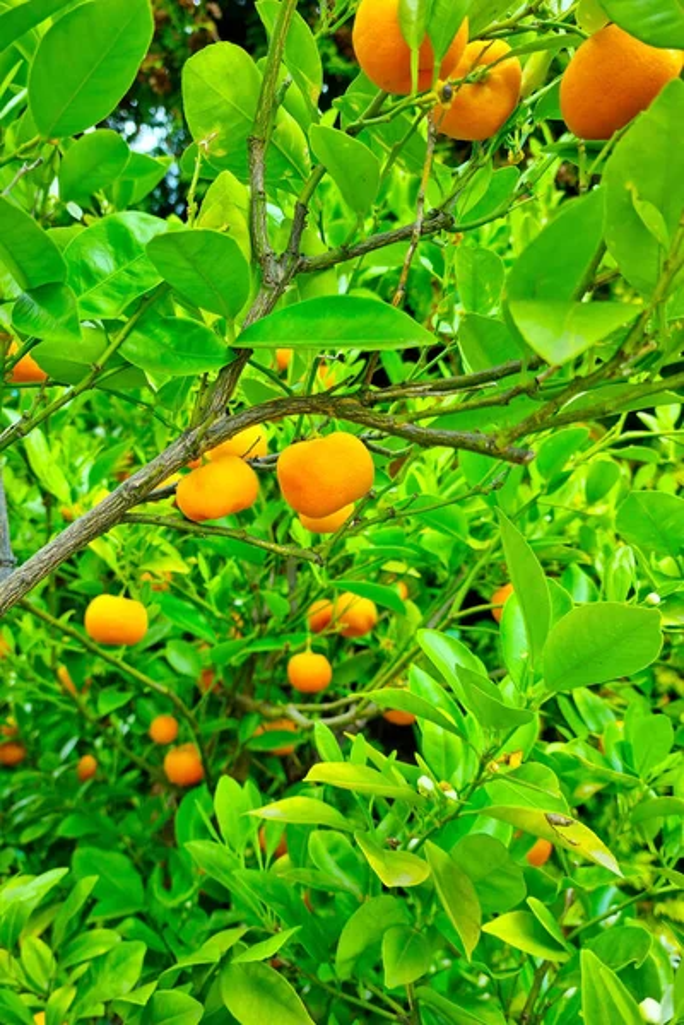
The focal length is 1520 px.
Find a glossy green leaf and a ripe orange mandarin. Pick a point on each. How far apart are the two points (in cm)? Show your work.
Glossy green leaf: pixel (337, 327), depth ≈ 68.4 cm
Ripe orange mandarin: pixel (481, 94), depth ≈ 76.7 cm
Gap across the image ≈ 14.7 cm
Depth gap = 76.7 − 68.4 = 8.3 cm
Distance = √(gap across the image² + depth gap²) = √(14.7² + 8.3²) = 16.9 cm
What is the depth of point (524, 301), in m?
0.631
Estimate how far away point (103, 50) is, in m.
0.716
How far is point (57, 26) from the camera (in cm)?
70.5
